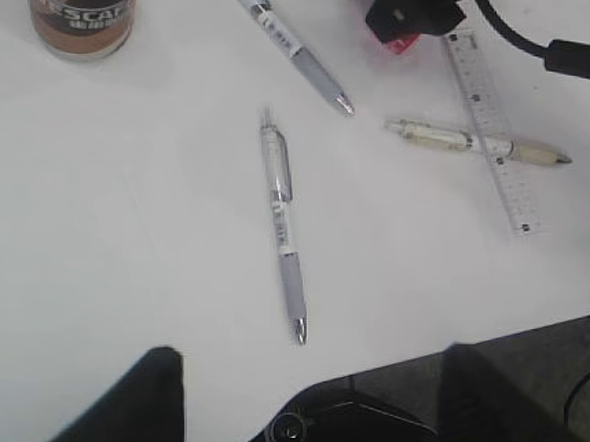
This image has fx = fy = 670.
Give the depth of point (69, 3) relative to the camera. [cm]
About 34.1 cm.
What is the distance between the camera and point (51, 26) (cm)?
36.8 cm.
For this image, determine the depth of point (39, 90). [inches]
Roughly 15.6 in from the viewpoint.
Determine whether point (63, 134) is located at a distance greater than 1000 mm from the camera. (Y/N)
N
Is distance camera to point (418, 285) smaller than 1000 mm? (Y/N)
Y
